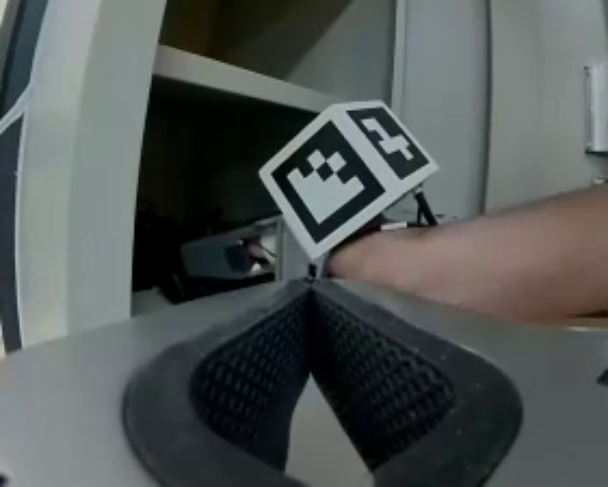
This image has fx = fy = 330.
Q: Work out how far the locker at (260,11) is from the camera's viewpoint. Roughly is fine.
A: 433 mm
Q: How far into the scene is the surface at (169,161), counting from the camera? Roughly is fine.
A: 560 mm
Q: Could you figure out which of the surface at (156,185) and the surface at (375,85) is farther away?
A: the surface at (156,185)
Q: Estimate depth: the surface at (269,70). Roughly is fine.
A: 436 mm
Q: how much further back is the surface at (230,213) compared to the surface at (453,288)
Roughly is fine.
A: 344 mm
